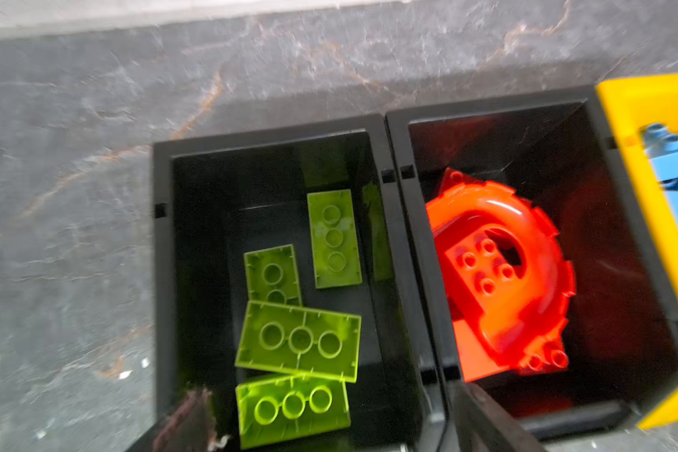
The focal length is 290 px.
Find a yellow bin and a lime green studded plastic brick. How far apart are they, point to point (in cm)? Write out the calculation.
Yellow bin: pixel (663, 94), depth ≈ 16.6 cm
Lime green studded plastic brick: pixel (293, 340), depth ≈ 16.1 cm
Gap across the image ≈ 24.7 cm
Depth gap = 16.6 − 16.1 = 0.5 cm
Total distance = √(gap across the image² + depth gap²) = √(24.7² + 0.5²) = 24.7 cm
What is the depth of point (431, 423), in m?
0.12
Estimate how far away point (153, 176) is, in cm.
14.3
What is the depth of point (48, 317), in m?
0.20
